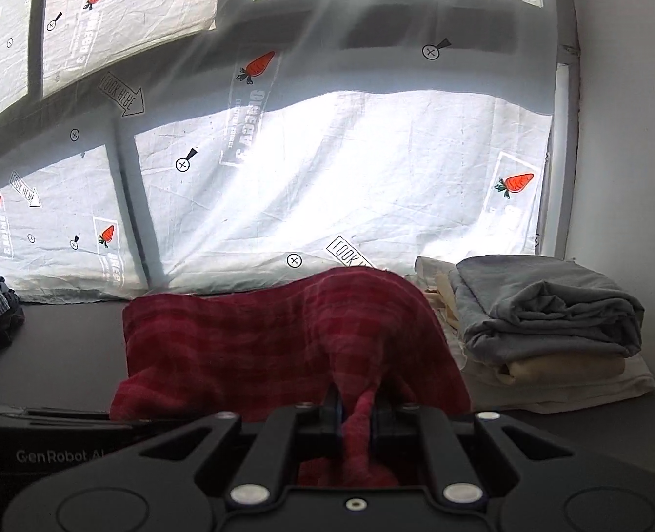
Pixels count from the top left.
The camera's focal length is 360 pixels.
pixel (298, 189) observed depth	0.64 metres
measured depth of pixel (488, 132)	0.54 metres
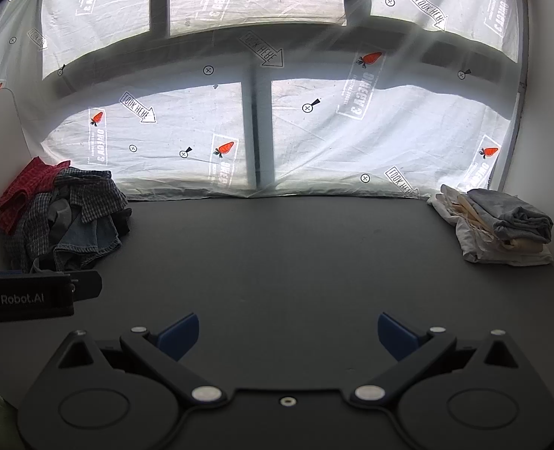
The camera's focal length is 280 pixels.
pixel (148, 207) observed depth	0.84 metres
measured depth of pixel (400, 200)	0.81 metres
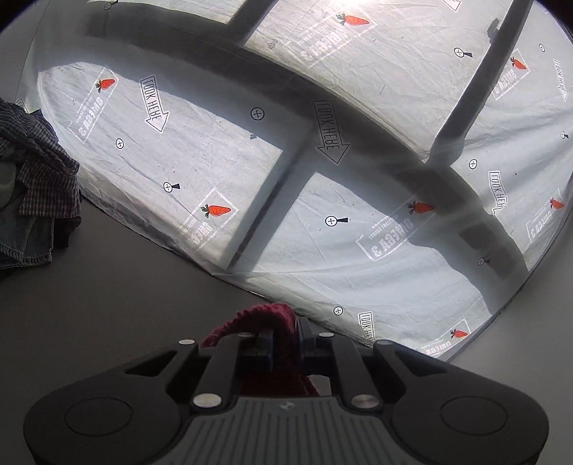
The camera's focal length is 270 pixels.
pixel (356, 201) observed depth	0.57 metres
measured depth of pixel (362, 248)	0.63 metres
